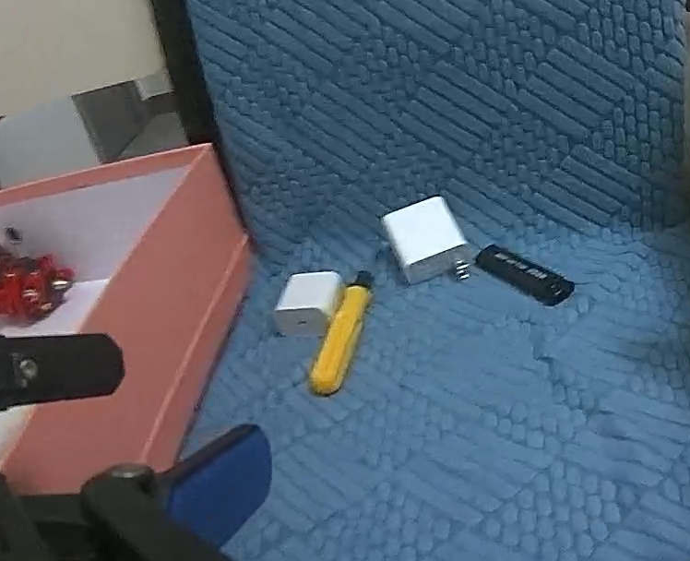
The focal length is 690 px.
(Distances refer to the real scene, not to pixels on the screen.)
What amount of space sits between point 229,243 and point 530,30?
0.260m

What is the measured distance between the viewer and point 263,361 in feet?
1.513

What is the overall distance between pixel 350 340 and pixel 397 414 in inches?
2.50

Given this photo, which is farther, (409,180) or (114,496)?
(409,180)

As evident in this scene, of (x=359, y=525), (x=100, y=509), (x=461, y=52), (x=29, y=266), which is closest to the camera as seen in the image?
(x=100, y=509)

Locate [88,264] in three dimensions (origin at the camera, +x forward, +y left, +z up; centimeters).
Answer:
(58.6, 23.2, 1.4)

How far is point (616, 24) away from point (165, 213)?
308mm

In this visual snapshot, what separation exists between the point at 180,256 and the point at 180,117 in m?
0.125

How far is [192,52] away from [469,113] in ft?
0.675

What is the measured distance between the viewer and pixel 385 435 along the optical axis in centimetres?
38.7

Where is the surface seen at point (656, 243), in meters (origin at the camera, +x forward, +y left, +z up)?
(0.435, -0.211, 0.026)

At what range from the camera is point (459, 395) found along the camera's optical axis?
391 mm

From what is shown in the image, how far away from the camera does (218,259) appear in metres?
0.486

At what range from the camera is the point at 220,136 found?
0.495m

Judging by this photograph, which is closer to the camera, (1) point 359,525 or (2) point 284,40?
(1) point 359,525

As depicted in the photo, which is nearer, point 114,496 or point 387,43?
point 114,496

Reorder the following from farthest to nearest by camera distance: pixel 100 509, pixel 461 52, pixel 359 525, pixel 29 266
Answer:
pixel 29 266 > pixel 461 52 > pixel 359 525 > pixel 100 509

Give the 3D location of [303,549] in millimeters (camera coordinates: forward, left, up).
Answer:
(350, 26, -143)

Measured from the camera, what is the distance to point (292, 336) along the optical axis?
1.524ft

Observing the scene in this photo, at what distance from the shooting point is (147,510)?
83 millimetres

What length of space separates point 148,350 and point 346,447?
0.129 metres

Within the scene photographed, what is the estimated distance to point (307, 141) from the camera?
484 millimetres

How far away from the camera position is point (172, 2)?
0.463 meters
